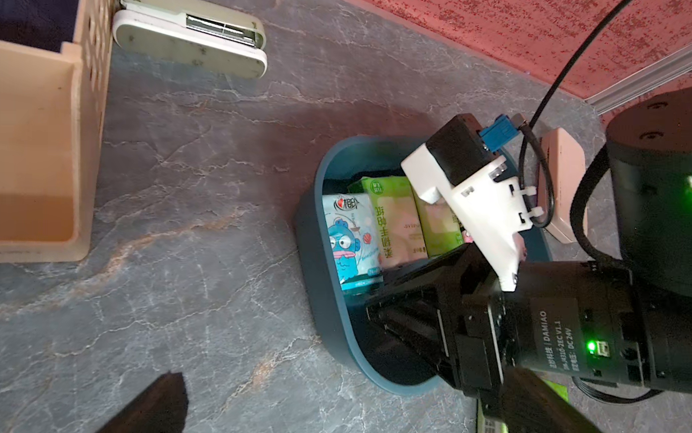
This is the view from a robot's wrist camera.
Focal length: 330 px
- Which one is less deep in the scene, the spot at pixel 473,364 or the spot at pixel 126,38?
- The closer one is the spot at pixel 473,364.
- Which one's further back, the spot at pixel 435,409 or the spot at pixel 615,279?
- The spot at pixel 435,409 is further away.
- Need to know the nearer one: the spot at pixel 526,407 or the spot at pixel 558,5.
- The spot at pixel 526,407 is in front.
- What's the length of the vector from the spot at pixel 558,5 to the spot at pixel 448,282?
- Around 0.492 m, point to point.
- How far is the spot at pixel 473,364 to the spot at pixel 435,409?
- Straight line: 0.146 m.
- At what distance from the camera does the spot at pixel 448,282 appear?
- Depth: 0.193 m.
